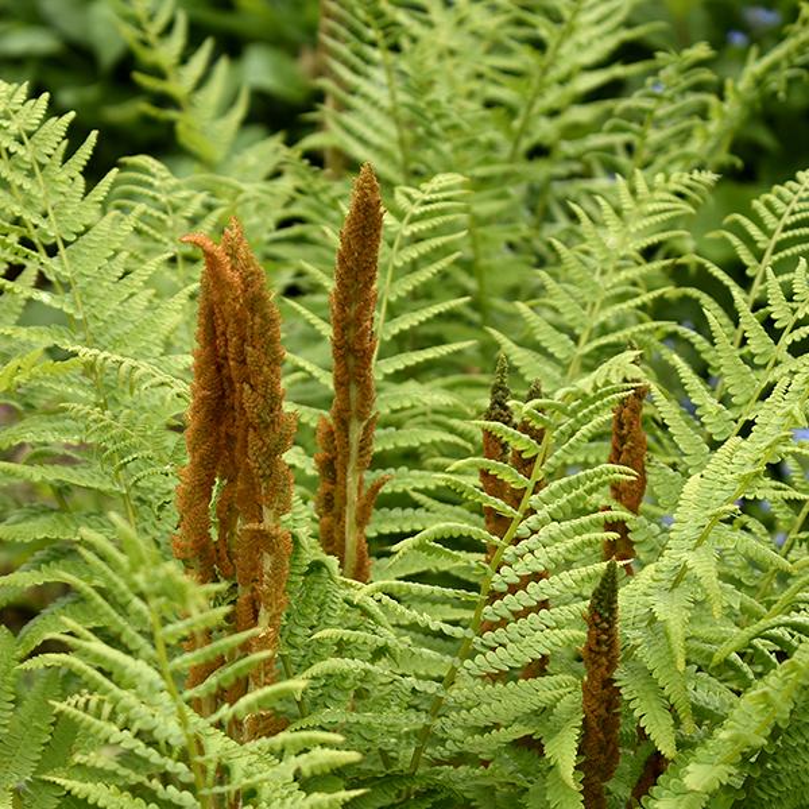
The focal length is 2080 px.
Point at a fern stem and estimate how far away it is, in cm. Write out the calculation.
Position in the image: (480, 606)
Endpoints: (410, 773), (550, 430)
Apparent size = sqrt((550 - 410)**2 + (773 - 430)**2) = 370 px
Physical size ~ 19.6 cm
Depth = focal length * physical size / apparent size = 2080 * 19.6 / 370 = 110.2 cm
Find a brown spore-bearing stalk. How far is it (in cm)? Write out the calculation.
Position in the image: (237, 453)
Endpoints: (233, 219), (246, 732)
Apparent size = sqrt((246 - 233)**2 + (732 - 219)**2) = 513 px
Physical size ~ 26.2 cm
Depth = focal length * physical size / apparent size = 2080 * 26.2 / 513 = 106.2 cm
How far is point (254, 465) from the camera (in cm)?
105.5
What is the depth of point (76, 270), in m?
1.312
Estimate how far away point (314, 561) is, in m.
1.135
